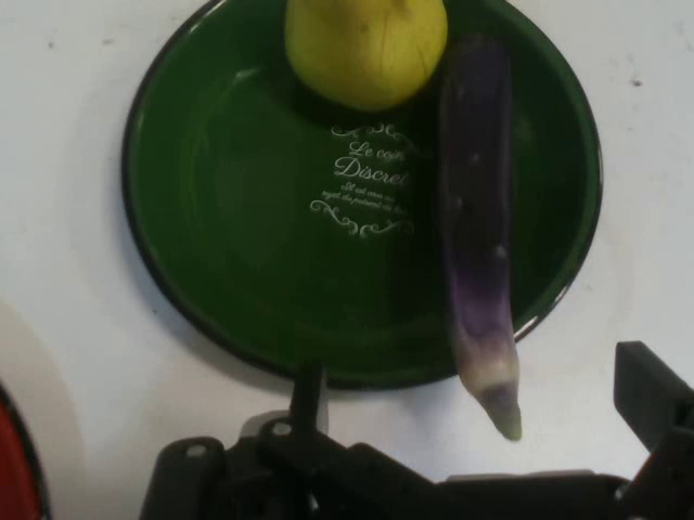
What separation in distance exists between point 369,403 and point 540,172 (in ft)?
0.47

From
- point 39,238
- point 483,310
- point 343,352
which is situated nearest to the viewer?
point 483,310

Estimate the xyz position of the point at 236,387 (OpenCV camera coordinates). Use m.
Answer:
(-0.051, 0.059, 0.302)

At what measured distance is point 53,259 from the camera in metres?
0.32

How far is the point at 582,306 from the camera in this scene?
12.70 inches

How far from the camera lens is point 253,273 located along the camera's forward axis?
1.031 feet

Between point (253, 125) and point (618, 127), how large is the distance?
0.20m

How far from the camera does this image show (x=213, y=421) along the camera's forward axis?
29.6 cm

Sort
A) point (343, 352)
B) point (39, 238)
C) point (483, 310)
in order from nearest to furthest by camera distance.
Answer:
point (483, 310), point (343, 352), point (39, 238)

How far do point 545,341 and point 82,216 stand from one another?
23.4 centimetres

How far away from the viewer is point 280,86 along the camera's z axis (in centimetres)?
34.9

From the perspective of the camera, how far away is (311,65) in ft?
1.03

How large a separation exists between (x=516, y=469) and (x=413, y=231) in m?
0.12

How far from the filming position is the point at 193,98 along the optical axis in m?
0.33

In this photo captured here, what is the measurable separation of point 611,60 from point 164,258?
26.6 centimetres

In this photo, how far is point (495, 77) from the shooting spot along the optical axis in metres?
0.31

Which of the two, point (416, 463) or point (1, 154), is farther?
point (1, 154)

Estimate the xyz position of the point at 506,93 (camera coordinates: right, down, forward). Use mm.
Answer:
(74, -78, 309)

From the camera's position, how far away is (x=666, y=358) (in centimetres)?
31.6

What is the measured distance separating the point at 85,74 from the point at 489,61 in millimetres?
210

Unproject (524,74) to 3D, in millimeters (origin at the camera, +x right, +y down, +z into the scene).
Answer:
(91, -95, 339)

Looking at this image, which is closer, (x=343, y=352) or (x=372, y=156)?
(x=343, y=352)

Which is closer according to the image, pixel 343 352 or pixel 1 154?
pixel 343 352
